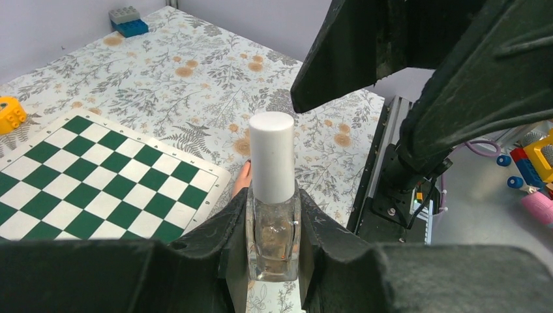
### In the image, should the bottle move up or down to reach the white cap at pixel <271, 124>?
up

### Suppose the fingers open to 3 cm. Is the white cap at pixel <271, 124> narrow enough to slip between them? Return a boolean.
True

